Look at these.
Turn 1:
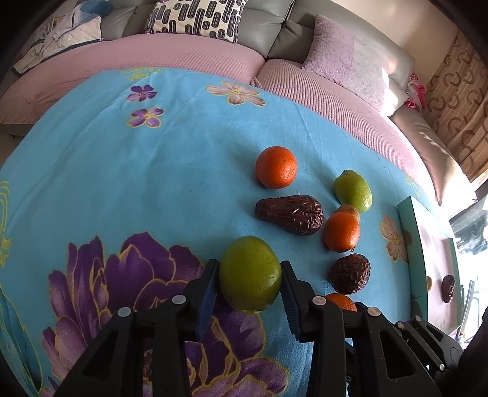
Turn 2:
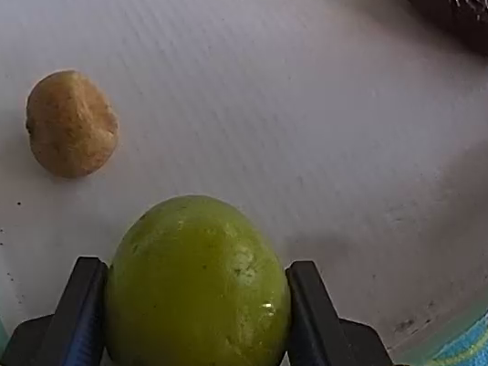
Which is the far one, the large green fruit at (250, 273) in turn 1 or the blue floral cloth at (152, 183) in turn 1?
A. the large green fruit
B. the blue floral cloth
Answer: B. the blue floral cloth
